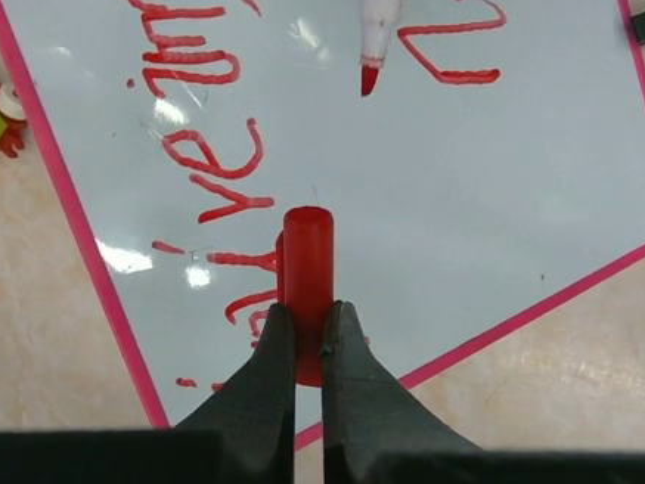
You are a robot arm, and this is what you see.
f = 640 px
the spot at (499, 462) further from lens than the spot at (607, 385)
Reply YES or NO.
NO
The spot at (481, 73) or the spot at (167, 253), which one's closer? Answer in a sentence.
It looks like the spot at (167, 253) is nearer.
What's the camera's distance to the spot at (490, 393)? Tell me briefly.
Roughly 42.0 centimetres from the viewpoint.
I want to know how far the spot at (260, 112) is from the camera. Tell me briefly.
Roughly 23.8 centimetres.
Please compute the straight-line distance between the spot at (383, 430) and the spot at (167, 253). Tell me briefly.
15.8 centimetres or so.
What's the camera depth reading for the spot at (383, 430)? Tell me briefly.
8.0 centimetres.
